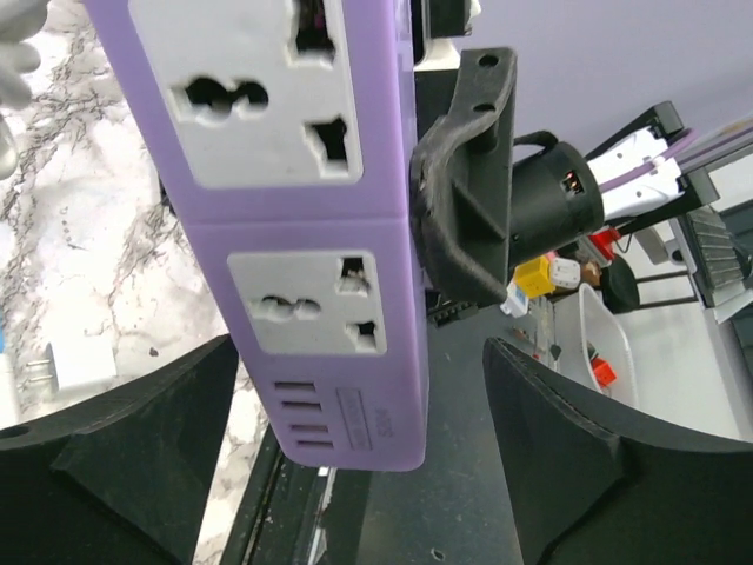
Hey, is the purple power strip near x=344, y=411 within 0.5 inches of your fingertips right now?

no

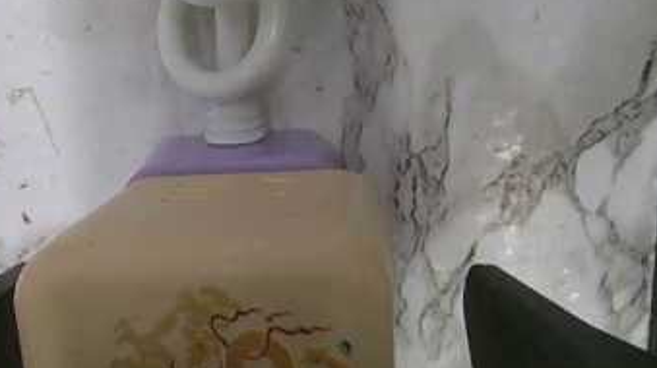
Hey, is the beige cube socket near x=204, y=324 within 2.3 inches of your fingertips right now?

yes

